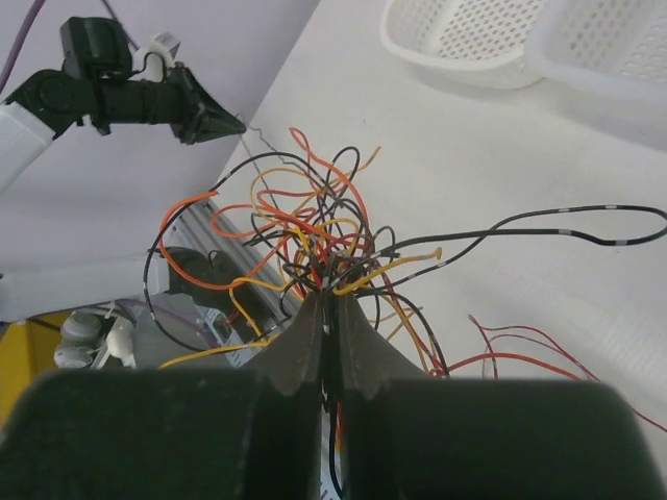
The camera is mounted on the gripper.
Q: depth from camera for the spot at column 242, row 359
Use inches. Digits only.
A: 25.5
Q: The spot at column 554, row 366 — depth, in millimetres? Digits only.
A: 374
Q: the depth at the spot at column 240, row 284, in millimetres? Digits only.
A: 680
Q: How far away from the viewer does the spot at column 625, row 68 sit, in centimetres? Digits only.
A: 39.8
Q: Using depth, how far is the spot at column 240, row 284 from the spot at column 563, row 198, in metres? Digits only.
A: 0.487
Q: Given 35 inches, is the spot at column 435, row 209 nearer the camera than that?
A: Yes
